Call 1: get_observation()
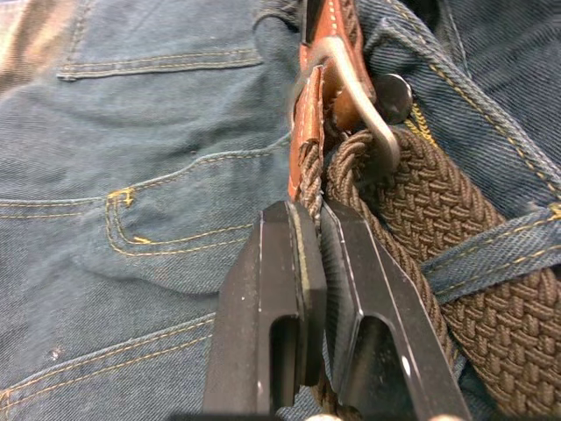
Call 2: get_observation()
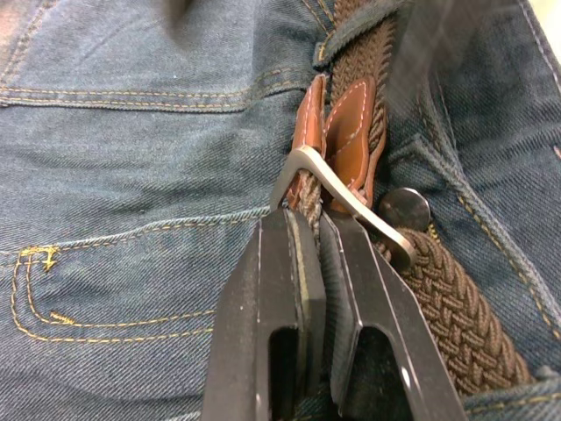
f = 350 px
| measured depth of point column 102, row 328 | 10.7 cm |
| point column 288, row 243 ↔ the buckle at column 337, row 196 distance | 2.0 cm |
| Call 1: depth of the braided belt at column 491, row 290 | 8.4 cm |
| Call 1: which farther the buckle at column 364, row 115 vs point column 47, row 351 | point column 47, row 351 |
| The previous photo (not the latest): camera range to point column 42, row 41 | 24.6 cm |
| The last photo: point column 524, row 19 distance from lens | 12.0 cm |
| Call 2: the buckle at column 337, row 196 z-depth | 8.3 cm |
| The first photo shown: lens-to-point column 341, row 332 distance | 6.3 cm |
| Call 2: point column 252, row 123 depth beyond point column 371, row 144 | 4.1 cm |
